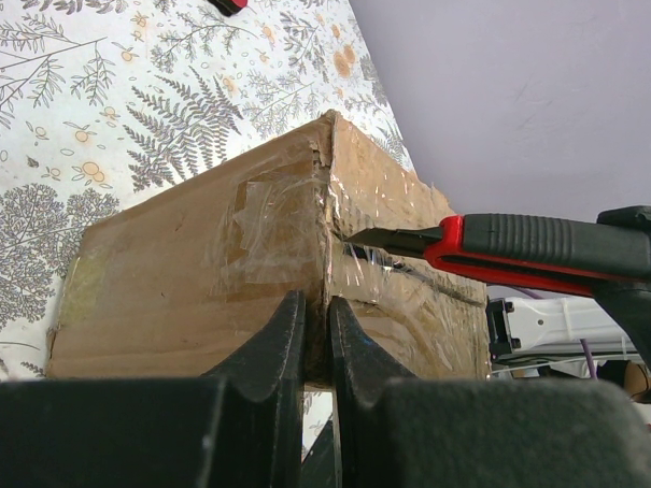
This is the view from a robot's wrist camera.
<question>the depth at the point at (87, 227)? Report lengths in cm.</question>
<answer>About 28.4 centimetres</answer>
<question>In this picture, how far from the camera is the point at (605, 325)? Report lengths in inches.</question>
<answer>About 19.3 inches</answer>
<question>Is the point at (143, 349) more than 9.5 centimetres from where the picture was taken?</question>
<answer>Yes</answer>
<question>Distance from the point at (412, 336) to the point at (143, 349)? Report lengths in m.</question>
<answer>About 0.120 metres</answer>
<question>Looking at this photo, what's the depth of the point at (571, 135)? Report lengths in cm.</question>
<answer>About 66.8 centimetres</answer>
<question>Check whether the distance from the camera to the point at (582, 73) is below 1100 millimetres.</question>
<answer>Yes</answer>
